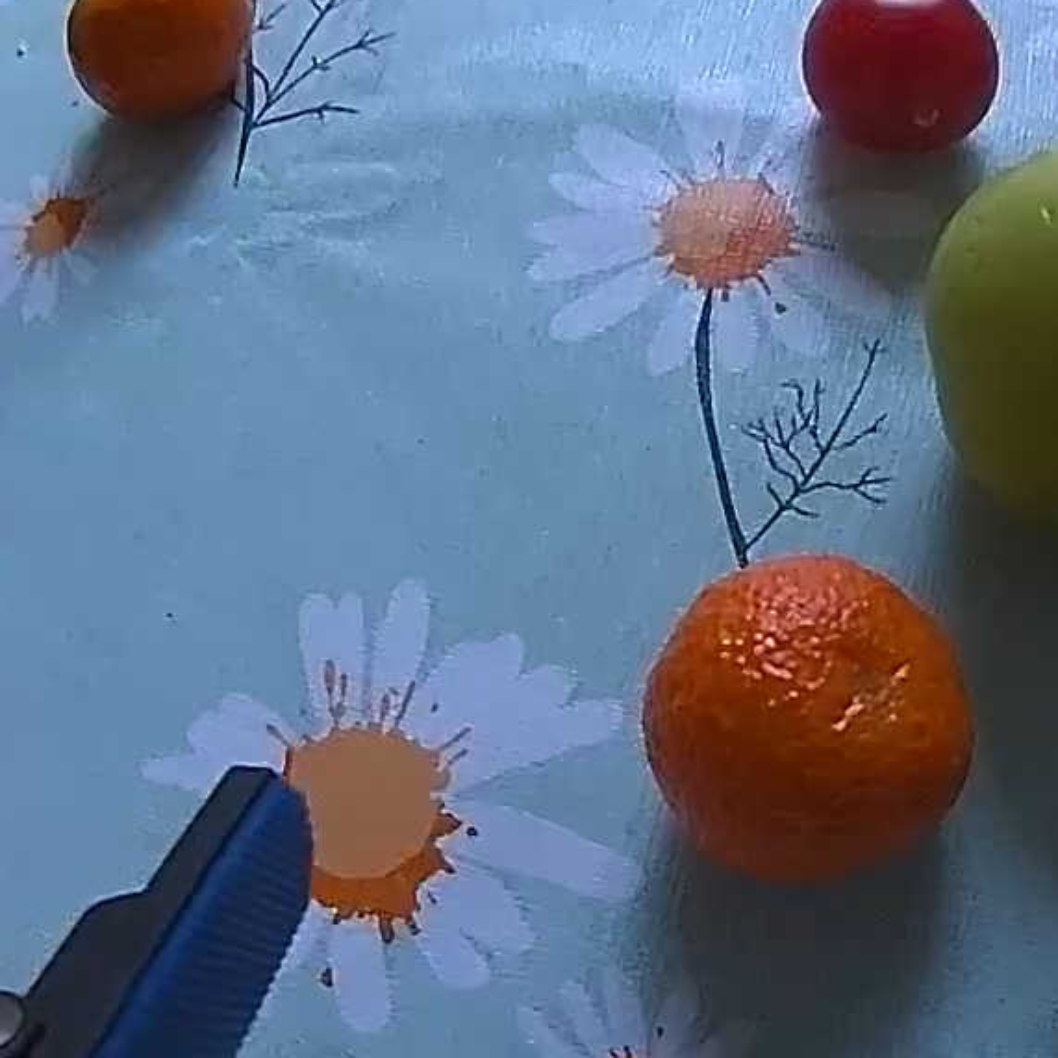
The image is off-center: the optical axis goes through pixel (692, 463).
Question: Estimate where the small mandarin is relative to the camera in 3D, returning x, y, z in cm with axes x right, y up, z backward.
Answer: (1.1, -2.3, -11.2)

